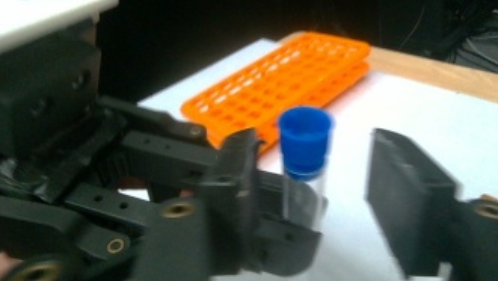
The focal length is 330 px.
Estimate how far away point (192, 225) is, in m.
0.063
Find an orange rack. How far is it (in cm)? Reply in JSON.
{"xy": [301, 76], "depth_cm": 41.1}
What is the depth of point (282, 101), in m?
0.373
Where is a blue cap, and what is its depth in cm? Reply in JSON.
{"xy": [305, 123], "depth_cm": 10.0}
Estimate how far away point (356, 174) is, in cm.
32.8
